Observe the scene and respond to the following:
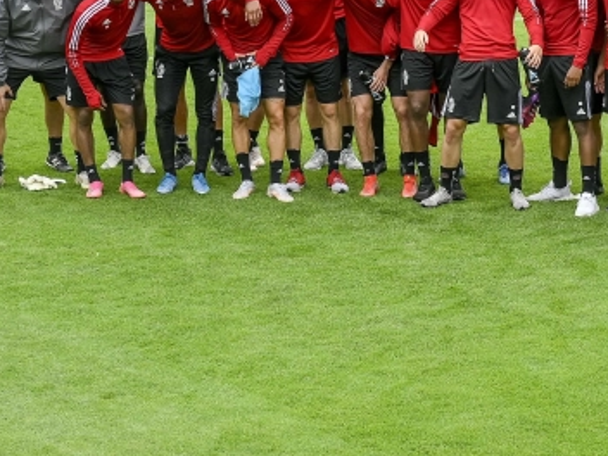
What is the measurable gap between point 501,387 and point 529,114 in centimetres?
454

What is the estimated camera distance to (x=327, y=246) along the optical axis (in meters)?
12.0

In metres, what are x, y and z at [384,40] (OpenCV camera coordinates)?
(0.65, -1.52, 13.35)

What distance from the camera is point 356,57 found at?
13.5 m

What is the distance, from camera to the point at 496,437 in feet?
28.6

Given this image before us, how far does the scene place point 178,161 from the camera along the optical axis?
14.5 metres

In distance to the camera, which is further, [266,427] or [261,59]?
[261,59]

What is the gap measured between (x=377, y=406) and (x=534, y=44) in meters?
4.37

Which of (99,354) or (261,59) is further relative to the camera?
(261,59)

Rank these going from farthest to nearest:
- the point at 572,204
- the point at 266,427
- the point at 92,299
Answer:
1. the point at 572,204
2. the point at 92,299
3. the point at 266,427

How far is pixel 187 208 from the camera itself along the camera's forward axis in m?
13.1

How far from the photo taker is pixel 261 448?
8.73 metres

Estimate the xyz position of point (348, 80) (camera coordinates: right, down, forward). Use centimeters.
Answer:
(37, -125, 1397)

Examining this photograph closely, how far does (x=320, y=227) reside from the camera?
41.1ft

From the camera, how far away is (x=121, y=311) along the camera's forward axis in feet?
35.4

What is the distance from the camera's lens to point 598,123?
12.9 meters

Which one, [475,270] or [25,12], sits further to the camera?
[25,12]

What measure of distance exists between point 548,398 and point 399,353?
1.11 metres

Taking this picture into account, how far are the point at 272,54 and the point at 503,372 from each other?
4445mm

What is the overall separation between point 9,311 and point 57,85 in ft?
11.6

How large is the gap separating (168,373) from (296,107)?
4.30 m

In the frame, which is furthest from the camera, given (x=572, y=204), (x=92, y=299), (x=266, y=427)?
(x=572, y=204)

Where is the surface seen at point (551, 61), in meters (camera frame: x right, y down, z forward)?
(1.95, -1.31, 12.85)
